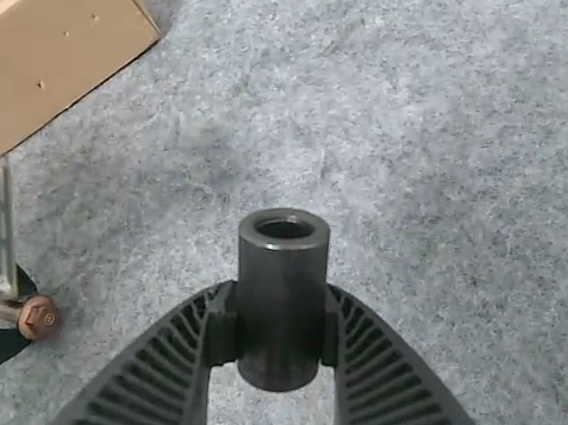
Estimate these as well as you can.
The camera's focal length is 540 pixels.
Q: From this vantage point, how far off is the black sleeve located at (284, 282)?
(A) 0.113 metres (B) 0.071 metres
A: (A) 0.113 metres
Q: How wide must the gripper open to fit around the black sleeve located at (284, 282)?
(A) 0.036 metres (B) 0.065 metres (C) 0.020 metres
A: (C) 0.020 metres
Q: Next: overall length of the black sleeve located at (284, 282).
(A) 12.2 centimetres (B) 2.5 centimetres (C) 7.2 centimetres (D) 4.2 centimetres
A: (D) 4.2 centimetres
